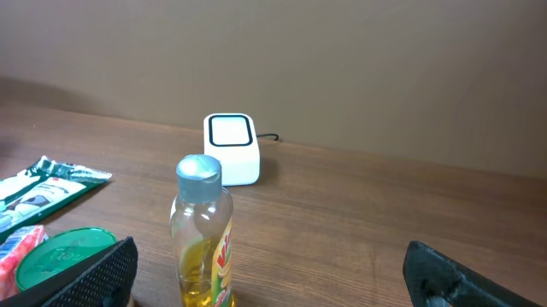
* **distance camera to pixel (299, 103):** 602mm.
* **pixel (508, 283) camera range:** 319mm.
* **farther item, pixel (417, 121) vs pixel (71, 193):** Pixel (417, 121).
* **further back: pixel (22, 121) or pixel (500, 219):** Pixel (22, 121).
